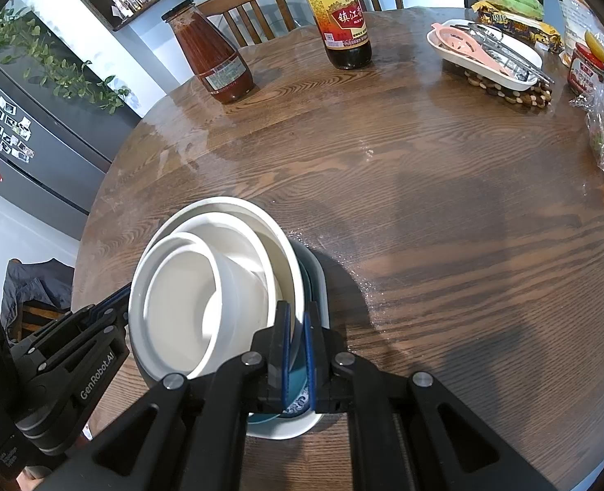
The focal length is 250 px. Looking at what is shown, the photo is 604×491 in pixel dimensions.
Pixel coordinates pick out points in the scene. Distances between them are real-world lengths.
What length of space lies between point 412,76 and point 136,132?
0.563m

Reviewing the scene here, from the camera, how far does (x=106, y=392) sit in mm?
217

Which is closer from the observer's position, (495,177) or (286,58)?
(495,177)

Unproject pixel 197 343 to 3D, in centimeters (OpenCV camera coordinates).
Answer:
(-7.3, 6.9, 15.8)

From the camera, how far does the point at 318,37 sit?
34.8cm

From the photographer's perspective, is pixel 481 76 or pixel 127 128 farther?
pixel 127 128

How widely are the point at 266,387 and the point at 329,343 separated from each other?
1.22 inches

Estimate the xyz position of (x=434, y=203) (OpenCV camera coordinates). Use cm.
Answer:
(10.6, -3.4, 18.0)

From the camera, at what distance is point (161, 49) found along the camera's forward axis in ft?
2.859

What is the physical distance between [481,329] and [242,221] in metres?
0.177

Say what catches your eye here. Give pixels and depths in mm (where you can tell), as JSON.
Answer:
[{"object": "bowls", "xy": [188, 305], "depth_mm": 162}, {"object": "fridge", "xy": [15, 113]}, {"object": "plate", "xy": [287, 426], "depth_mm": 134}]

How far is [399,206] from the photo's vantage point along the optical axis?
7.46 inches

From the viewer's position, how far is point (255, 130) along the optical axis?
0.923 feet

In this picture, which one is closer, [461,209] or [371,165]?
[461,209]

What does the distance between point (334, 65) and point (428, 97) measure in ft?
0.471

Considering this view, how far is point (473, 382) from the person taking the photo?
124mm

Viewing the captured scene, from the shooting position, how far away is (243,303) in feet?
0.385

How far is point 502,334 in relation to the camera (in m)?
0.128
